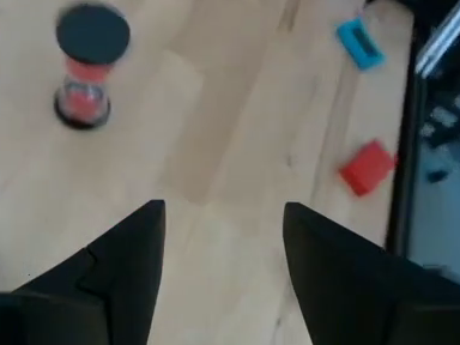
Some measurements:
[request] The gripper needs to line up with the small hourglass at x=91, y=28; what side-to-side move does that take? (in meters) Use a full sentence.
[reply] Lining my fingers up with the small hourglass at x=91, y=28 takes a sideways move of 0.070 meters to the left.
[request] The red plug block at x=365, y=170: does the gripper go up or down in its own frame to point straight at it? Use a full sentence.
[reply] In the gripper's frame, the vertical direction toward the red plug block at x=365, y=170 is down.
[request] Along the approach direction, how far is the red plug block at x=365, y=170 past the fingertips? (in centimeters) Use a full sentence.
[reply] Along where the gripper points, the separation between its tips and the red plug block at x=365, y=170 is 26.9 centimeters.
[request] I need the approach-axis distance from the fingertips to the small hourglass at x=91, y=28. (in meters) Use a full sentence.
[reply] Along where the gripper points, the separation between its tips and the small hourglass at x=91, y=28 is 0.156 meters.
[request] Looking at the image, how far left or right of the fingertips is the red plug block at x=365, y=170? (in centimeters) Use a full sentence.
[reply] Measured left/right from the fingertips, the red plug block at x=365, y=170 sits 17.2 centimeters to the right.
